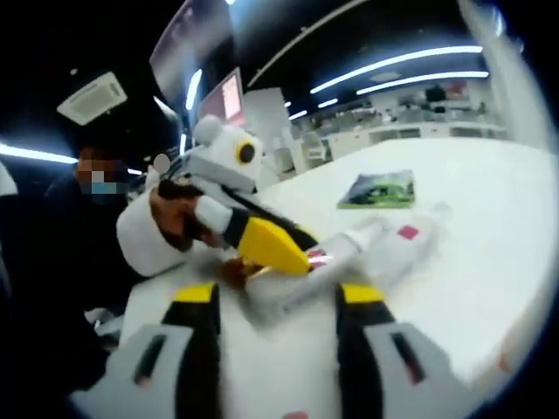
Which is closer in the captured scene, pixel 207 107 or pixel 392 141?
pixel 207 107

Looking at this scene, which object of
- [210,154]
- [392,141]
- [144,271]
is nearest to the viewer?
[210,154]

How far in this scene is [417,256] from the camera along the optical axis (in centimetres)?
10.1

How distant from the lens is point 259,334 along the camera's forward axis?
107 mm

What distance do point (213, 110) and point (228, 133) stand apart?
1.939ft

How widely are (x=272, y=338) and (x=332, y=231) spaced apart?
0.468 ft

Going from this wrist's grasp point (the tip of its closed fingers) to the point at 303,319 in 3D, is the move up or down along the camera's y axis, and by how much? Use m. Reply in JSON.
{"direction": "down", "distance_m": 0.024}

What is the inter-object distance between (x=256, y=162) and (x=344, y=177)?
26.4 cm

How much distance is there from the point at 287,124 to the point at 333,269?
4.875 m

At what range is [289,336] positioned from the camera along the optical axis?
10.0 centimetres

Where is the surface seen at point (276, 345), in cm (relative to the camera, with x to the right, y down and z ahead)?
(-0.1, 9.1, 9.6)

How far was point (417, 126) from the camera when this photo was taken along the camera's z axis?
1653 millimetres

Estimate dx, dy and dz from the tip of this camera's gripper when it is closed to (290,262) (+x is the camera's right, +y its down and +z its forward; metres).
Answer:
(-0.003, -0.018, -0.007)

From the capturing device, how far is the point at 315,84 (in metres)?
4.266

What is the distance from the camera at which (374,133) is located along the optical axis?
2.262m

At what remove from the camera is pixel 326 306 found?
0.379 ft

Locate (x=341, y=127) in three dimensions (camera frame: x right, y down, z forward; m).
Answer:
(1.660, -2.092, 4.260)

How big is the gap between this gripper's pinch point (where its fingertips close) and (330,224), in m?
0.119

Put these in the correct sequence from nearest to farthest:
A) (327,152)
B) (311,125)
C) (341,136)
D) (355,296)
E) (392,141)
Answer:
(355,296) → (392,141) → (341,136) → (327,152) → (311,125)

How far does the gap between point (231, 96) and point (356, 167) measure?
487 millimetres

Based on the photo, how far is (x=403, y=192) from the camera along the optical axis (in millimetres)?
229

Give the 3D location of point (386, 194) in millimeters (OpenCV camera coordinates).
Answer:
(166, -20, 246)

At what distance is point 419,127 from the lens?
1.564 metres

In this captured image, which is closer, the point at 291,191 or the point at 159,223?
the point at 159,223

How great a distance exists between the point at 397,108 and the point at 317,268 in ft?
17.705

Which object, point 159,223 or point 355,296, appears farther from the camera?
point 159,223

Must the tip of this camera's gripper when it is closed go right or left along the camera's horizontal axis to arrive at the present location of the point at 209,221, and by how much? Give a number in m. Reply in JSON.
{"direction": "left", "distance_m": 0.068}
